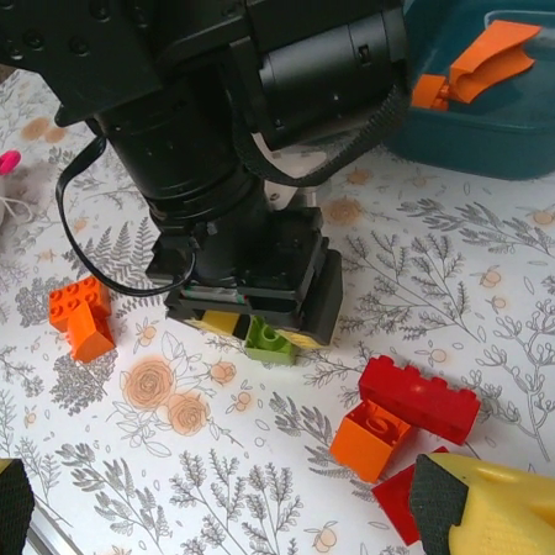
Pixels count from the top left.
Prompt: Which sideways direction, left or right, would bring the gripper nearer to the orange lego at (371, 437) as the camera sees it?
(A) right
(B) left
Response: (A)

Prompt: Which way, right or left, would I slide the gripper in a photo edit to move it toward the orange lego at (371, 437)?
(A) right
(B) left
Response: (A)

